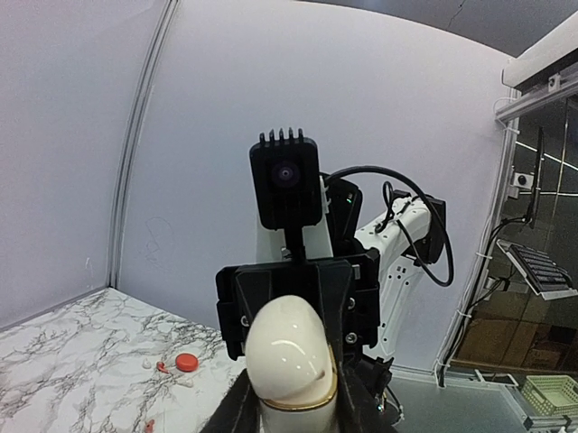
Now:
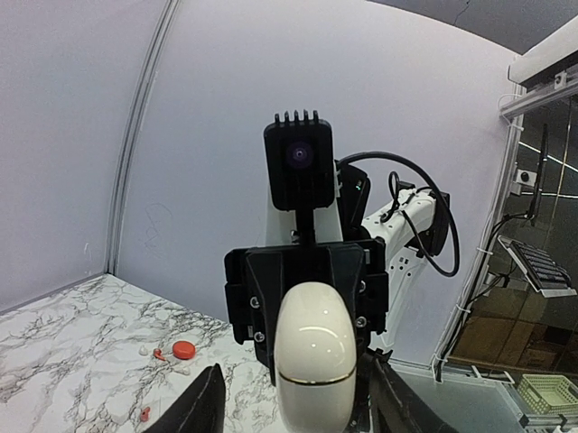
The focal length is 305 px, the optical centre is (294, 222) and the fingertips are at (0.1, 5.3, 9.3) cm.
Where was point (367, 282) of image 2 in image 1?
[356, 298]
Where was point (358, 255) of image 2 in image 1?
[347, 272]
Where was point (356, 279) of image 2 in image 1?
[344, 296]
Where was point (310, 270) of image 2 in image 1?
[299, 288]
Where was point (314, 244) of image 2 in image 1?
[305, 261]
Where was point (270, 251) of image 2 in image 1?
[259, 269]
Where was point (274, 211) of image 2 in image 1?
[262, 230]
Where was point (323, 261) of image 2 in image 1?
[312, 279]
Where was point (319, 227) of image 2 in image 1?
[308, 244]
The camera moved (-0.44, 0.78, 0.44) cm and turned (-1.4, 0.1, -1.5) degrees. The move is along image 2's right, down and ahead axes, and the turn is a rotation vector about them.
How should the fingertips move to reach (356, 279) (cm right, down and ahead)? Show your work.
In image 1: (344, 296)
Lens distortion: too large to triangulate
Depth: about 14.4 cm
Right of the camera = (x - centre x) * depth / focal length = (356 - 294) * 14.4 / 305 = 2.9 cm
Down from the camera = (y - centre y) * depth / focal length = (279 - 222) * 14.4 / 305 = 2.7 cm
From the fingertips = (right, down, depth) - fingertips = (2.9, 2.7, 14.4) - (0.1, 5.3, 9.3) = (2.8, -2.6, 5.1) cm
Between the fingers? no
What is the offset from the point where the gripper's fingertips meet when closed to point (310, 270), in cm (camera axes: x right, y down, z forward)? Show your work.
In image 1: (299, 288)
Lens distortion: too large to triangulate
Depth: about 17.5 cm
Right of the camera = (x - centre x) * depth / focal length = (310 - 294) * 17.5 / 305 = 0.9 cm
Down from the camera = (y - centre y) * depth / focal length = (270 - 222) * 17.5 / 305 = 2.8 cm
From the fingertips = (right, down, depth) - fingertips = (0.9, 2.8, 17.5) - (0.1, 5.3, 9.3) = (0.8, -2.5, 8.2) cm
Between the fingers? no
